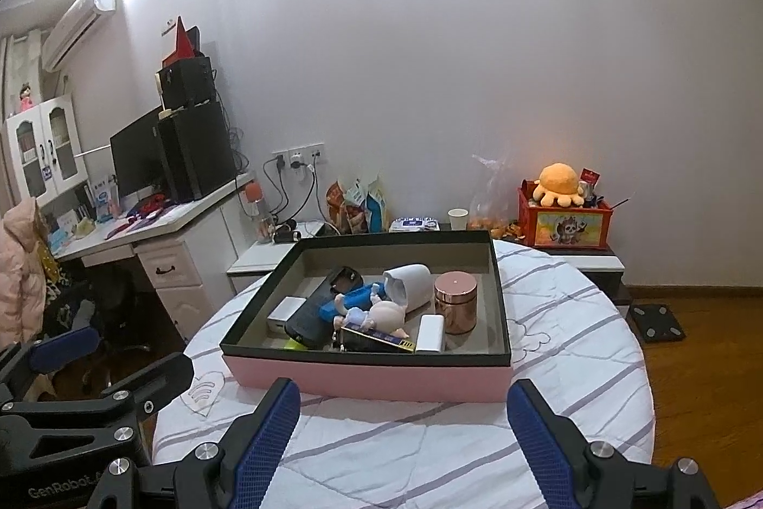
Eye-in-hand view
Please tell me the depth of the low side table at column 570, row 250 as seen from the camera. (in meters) Around 1.097 m
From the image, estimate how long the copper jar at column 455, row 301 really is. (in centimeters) Around 6.8 cm
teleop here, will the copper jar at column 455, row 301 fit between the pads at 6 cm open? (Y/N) Y
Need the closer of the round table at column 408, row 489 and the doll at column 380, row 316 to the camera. The round table
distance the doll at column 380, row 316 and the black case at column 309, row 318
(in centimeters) Around 8.5 cm
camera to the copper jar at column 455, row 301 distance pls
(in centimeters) Around 33.7 cm
